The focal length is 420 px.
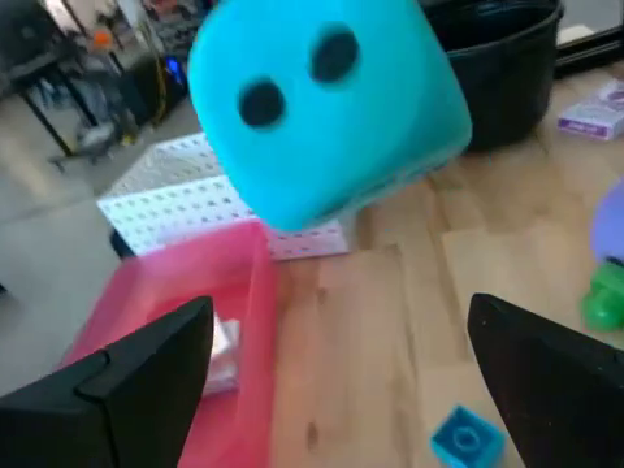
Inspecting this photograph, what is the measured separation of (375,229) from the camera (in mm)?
480

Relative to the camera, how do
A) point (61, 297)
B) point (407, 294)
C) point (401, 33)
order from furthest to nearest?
point (61, 297), point (407, 294), point (401, 33)

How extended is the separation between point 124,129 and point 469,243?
180.82 inches

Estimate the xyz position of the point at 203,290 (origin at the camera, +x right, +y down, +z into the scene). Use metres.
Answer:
(-0.130, 0.068, 0.501)

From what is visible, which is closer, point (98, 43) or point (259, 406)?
point (259, 406)

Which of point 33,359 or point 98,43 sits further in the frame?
point 98,43

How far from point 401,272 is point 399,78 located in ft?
1.004

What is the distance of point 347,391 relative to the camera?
1.088 ft

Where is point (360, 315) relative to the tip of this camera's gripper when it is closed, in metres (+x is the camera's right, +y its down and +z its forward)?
(0.036, 0.055, 0.279)

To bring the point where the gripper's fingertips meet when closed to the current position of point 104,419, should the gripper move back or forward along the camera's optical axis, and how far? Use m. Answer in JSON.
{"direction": "back", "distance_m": 0.051}

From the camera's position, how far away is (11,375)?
2032 millimetres

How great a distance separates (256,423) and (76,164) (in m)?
4.892

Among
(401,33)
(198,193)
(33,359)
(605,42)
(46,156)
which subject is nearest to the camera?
(401,33)

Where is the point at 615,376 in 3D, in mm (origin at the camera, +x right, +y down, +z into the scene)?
(47, 22, 65)

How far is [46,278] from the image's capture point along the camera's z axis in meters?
2.707

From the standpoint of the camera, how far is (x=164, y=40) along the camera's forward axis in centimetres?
474.3

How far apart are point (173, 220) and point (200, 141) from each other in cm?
14.3

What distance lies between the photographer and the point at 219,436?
1.115 ft

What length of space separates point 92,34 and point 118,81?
0.609 meters

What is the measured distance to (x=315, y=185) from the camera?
141 millimetres

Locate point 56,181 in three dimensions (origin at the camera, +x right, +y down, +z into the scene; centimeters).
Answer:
(-261.4, -53.8, 424.0)

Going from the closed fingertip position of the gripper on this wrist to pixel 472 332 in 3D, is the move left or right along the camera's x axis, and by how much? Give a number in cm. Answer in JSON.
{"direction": "right", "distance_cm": 3.2}

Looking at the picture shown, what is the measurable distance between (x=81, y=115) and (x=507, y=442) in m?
5.227

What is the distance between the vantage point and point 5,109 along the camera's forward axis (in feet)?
17.002

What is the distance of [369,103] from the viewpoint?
129 millimetres

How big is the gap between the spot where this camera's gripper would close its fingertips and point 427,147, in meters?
0.061

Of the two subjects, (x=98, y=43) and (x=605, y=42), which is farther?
(x=98, y=43)
